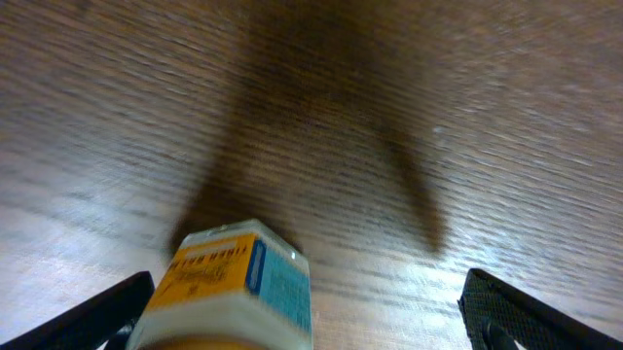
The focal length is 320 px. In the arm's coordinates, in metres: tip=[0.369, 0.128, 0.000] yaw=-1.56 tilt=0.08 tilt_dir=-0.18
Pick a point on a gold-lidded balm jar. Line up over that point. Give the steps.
Gold-lidded balm jar: pixel (230, 297)
Spot straight below the gripper: (309, 287)
Error right in the image ≈ -0.017 m
Error up in the image ≈ 0.017 m (as if seen from straight overhead; perspective puts the point's pixel below the landing spot)
Image right, in the arm's axes = (cos(yaw), sin(yaw)) = (cos(-1.56), sin(-1.56)) = (0.011, -1.000)
Image up, in the arm's axes = (-sin(yaw), cos(yaw)) = (1.000, 0.011)
Move = error right × image right + error up × image up = -0.017 × (0.011, -1.000) + 0.017 × (1.000, 0.011) = (0.017, 0.017) m
Target = tip + move = (0.369, 0.128) + (0.017, 0.017) = (0.386, 0.145) m
Length of the move = √(0.017² + 0.017²) = 0.024 m
Lined up to begin with (within 0.02 m)? 0.024 ≥ 0.02, so no
